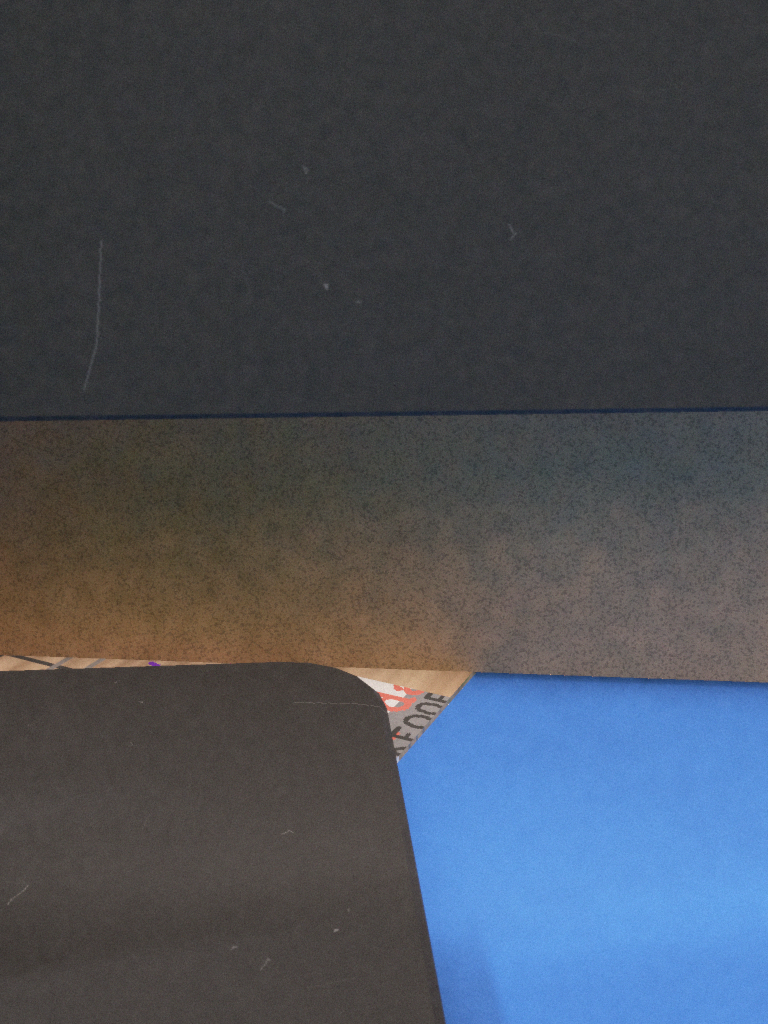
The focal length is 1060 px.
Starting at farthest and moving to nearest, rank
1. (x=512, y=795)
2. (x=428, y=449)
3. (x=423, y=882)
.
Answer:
(x=428, y=449)
(x=512, y=795)
(x=423, y=882)

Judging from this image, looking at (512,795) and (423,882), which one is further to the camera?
(512,795)

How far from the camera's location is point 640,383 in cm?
17.3

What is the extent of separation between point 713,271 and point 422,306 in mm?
47

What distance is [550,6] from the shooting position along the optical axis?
6.07 inches

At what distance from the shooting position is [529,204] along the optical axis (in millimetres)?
163

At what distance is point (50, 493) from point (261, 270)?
14.8cm

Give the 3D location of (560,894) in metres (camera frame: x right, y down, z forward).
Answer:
(0.034, 0.075, 0.208)

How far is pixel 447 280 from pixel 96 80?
0.192 feet

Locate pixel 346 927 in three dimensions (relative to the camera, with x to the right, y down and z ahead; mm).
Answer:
(-6, 71, 181)

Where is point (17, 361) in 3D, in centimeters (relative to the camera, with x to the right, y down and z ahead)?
(-5.6, -2.3, 16.3)

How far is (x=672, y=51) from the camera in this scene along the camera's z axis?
15.8cm

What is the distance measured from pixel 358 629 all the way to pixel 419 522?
3.6 cm

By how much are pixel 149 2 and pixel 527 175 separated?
2.35 inches

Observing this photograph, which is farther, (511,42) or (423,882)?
(423,882)

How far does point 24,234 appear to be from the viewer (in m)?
0.16

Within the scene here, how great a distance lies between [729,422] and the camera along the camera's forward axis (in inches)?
10.60

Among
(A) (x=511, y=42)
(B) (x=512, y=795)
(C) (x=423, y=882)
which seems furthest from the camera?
(B) (x=512, y=795)

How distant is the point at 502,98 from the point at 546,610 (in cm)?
16.0

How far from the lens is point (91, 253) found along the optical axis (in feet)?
0.52

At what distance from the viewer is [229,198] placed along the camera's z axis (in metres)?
0.16

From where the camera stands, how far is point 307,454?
27.9 cm
